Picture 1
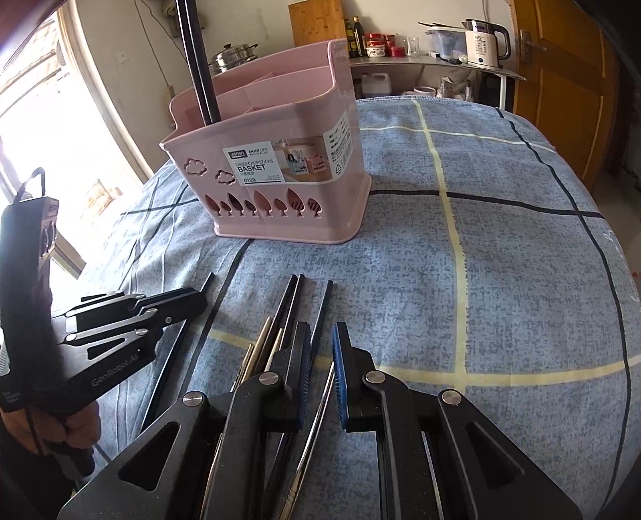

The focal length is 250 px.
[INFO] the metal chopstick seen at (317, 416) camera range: 11 centimeters
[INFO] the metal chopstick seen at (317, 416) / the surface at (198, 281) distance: 15 centimeters
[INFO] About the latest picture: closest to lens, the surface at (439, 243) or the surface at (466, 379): The surface at (466, 379)
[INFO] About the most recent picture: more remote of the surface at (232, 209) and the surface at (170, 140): The surface at (232, 209)
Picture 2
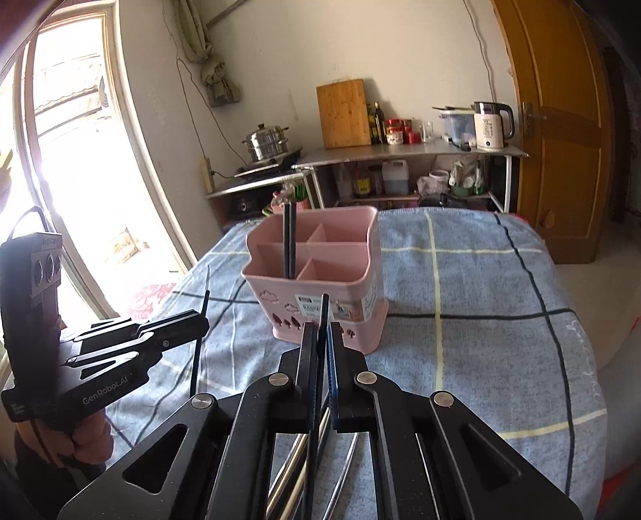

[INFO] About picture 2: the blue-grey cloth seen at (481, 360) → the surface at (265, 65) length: 187 centimeters
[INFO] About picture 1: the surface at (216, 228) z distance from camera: 23 centimeters
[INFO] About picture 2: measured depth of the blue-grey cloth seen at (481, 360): 21 centimeters
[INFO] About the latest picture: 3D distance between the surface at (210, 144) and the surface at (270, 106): 49 centimeters
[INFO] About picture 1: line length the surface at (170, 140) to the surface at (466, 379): 25 centimeters
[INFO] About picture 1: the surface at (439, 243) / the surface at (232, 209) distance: 17 centimeters
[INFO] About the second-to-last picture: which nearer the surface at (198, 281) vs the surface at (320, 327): The surface at (320, 327)
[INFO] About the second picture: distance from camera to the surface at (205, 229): 145 centimeters
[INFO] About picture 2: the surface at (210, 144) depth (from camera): 138 centimeters
